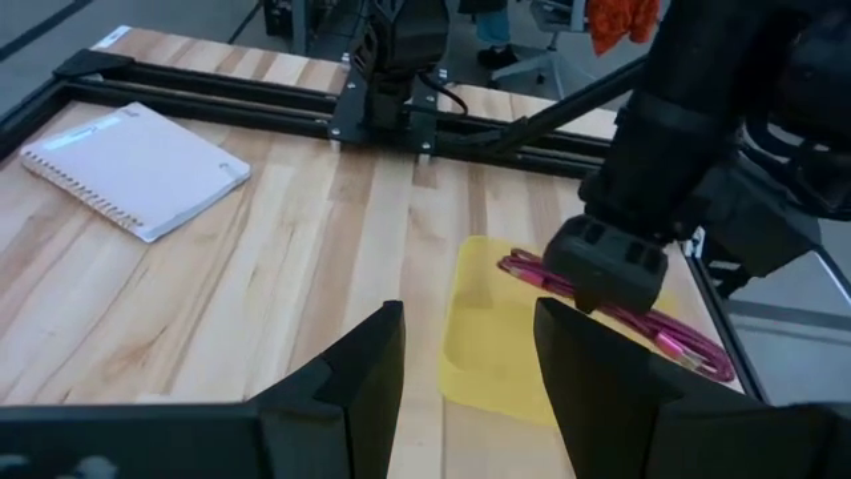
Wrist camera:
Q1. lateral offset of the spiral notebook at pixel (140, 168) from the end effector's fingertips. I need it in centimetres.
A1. 30.3 to the left

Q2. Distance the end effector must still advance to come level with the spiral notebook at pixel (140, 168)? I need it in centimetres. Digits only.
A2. 33.2

